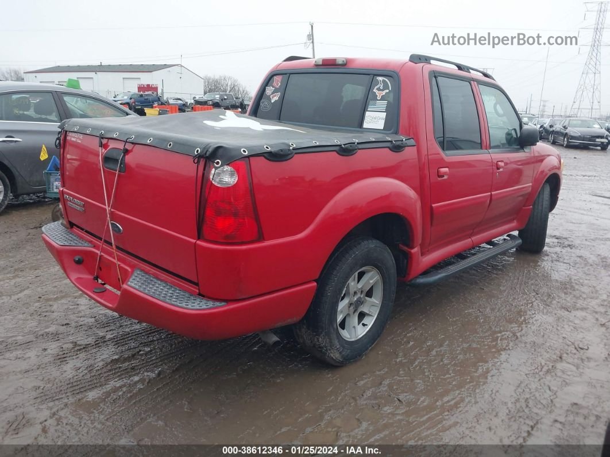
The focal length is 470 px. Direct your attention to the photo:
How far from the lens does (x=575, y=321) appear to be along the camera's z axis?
391 cm

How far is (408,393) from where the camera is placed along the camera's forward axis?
9.44 feet

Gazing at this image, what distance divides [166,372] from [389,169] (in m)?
1.91

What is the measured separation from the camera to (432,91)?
3527mm

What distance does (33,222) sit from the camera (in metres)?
6.09

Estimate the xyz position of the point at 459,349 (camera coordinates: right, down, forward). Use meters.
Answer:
(1.12, 0.87, 3.42)

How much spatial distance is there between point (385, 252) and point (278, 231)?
95 cm

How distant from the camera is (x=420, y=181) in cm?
332

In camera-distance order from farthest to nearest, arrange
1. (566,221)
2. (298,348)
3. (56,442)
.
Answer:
(566,221) → (298,348) → (56,442)

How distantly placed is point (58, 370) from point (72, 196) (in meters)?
1.13

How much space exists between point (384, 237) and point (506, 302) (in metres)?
1.62

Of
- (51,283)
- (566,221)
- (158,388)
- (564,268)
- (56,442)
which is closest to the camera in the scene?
(56,442)

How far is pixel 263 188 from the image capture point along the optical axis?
2326mm

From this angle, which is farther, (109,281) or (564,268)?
(564,268)

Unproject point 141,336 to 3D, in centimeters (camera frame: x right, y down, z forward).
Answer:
(-118, 78, 344)

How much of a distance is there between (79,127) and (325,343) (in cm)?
208

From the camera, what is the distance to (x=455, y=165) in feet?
11.9

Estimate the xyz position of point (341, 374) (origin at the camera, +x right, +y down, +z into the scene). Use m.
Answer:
(0.23, 0.94, 3.04)

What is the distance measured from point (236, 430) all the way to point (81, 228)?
175 centimetres

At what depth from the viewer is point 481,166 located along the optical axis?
12.9 ft

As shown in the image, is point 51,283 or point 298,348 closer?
point 298,348

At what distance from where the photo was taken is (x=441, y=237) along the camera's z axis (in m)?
3.75

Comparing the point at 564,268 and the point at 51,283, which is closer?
the point at 51,283
